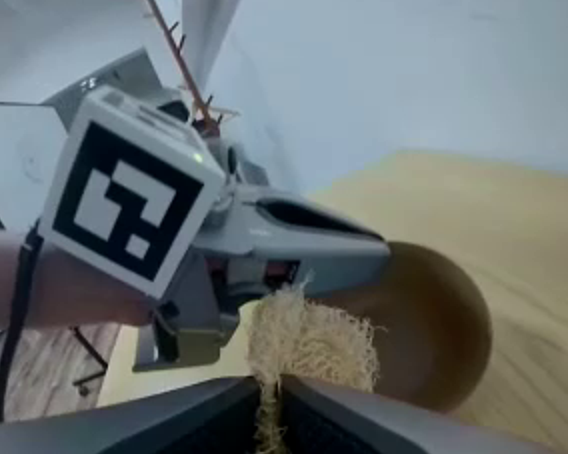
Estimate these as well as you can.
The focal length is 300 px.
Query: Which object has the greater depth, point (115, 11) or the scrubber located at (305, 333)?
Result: point (115, 11)
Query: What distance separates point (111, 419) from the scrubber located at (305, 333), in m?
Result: approximately 0.078 meters
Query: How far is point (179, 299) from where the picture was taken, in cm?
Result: approximately 12.8 centimeters
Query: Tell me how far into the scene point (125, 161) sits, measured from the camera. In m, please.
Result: approximately 0.101 meters
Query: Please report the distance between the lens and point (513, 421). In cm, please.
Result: approximately 13.7 centimeters
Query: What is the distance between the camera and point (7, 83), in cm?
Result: approximately 246.8 centimeters
